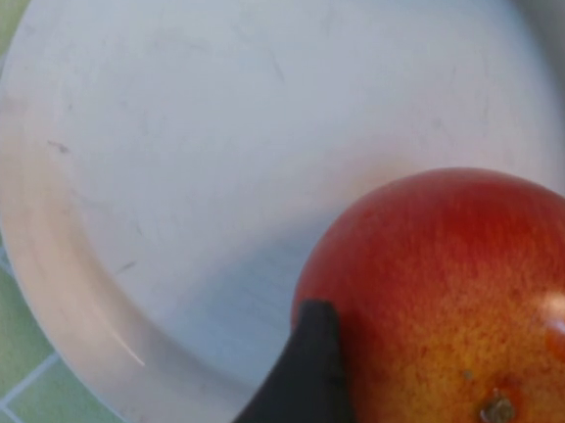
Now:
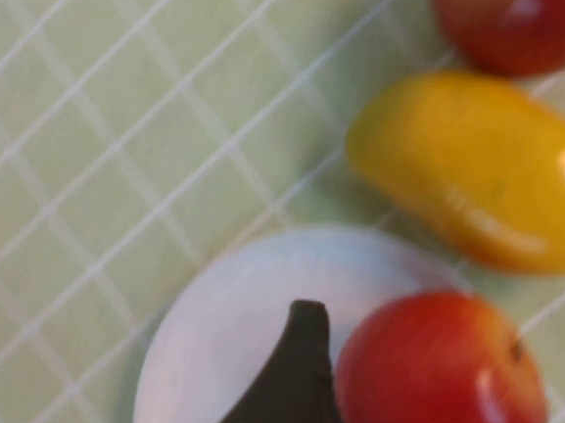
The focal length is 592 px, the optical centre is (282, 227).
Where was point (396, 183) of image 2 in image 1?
out of view
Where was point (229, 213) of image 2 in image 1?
out of view
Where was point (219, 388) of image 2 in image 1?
[141, 176]
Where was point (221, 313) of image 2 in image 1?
[129, 53]
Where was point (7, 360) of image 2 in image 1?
out of view
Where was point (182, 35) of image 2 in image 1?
out of view
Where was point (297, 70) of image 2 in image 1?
out of view
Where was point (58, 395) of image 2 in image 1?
out of view
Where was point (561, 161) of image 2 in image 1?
out of view
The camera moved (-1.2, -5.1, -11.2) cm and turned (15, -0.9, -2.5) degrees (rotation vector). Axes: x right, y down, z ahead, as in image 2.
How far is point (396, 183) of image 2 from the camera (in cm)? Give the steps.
Match in image 1: out of view, so can't triangulate
Depth by eye ≈ 25.4 cm
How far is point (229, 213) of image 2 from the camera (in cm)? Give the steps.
Match in image 1: out of view, so can't triangulate
Depth by eye ≈ 30.8 cm
